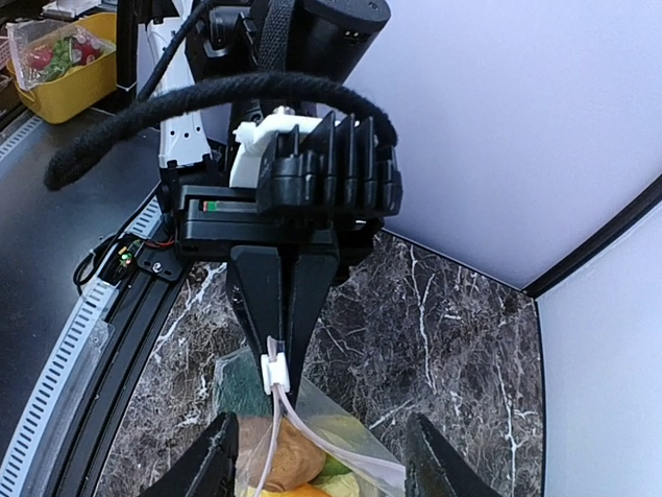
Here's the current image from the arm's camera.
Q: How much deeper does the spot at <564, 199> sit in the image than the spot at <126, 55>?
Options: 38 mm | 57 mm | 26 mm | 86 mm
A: 86 mm
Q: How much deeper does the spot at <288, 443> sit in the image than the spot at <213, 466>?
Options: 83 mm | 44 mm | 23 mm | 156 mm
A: 156 mm
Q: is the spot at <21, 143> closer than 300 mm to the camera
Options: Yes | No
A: No
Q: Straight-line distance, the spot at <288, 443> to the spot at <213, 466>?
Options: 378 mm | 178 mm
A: 178 mm
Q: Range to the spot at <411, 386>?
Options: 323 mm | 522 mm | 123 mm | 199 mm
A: 522 mm
